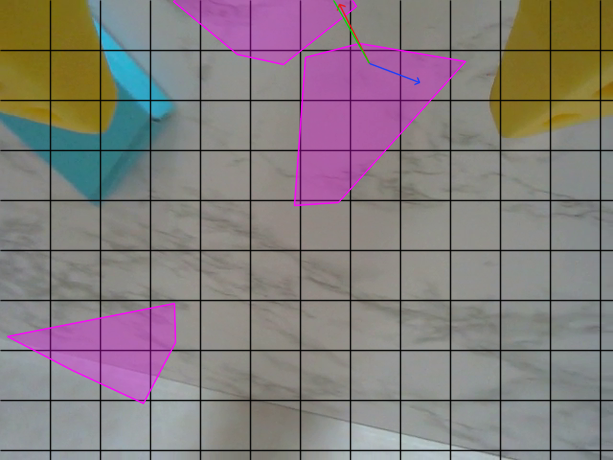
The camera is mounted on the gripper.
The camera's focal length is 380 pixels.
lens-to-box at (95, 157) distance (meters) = 0.315
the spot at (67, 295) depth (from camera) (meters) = 0.510
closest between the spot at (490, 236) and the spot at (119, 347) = spot at (490, 236)
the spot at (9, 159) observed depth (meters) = 0.391
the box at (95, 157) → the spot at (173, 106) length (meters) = 0.082
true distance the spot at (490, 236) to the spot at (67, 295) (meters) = 0.528
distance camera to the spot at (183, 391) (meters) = 0.544
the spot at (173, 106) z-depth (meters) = 0.302
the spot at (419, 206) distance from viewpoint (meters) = 0.290
